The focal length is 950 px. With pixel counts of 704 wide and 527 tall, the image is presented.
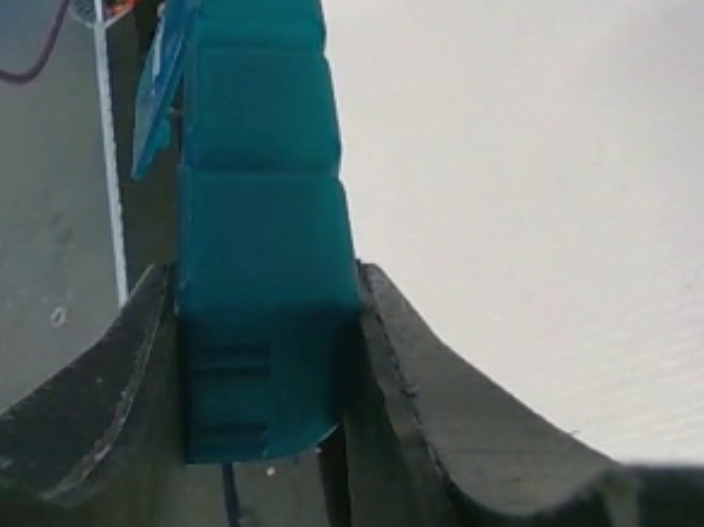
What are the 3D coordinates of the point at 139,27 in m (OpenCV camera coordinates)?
(-0.135, -0.149, 0.582)

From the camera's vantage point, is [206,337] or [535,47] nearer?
[206,337]

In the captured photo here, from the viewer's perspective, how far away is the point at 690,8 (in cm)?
36.2

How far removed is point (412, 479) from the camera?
73mm

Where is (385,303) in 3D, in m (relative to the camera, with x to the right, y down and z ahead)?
(0.004, 0.005, 0.125)

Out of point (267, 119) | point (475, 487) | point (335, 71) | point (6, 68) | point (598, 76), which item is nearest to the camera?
point (475, 487)

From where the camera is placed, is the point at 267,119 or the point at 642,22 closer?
the point at 267,119

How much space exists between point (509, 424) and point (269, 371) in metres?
0.043

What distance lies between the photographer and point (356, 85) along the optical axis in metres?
0.464

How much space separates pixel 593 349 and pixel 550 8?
14.4cm

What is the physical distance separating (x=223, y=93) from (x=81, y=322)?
1.496 feet

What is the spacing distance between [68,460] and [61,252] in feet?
1.791

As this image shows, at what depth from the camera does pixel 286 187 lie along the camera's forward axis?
12.9cm

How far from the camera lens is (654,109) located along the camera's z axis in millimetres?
365

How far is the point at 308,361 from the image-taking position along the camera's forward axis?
12.3 centimetres

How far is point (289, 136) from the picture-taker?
0.448 ft

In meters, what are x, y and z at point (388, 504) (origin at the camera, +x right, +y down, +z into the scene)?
(0.003, 0.022, 0.089)

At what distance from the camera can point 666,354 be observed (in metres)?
0.349

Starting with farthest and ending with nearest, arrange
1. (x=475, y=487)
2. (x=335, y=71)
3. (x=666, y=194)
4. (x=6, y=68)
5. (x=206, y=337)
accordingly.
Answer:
1. (x=6, y=68)
2. (x=335, y=71)
3. (x=666, y=194)
4. (x=206, y=337)
5. (x=475, y=487)

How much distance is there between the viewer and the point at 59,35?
64.7 centimetres

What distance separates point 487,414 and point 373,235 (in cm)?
35.4

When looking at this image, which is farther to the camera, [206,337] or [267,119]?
[267,119]

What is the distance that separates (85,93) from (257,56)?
49.8 centimetres
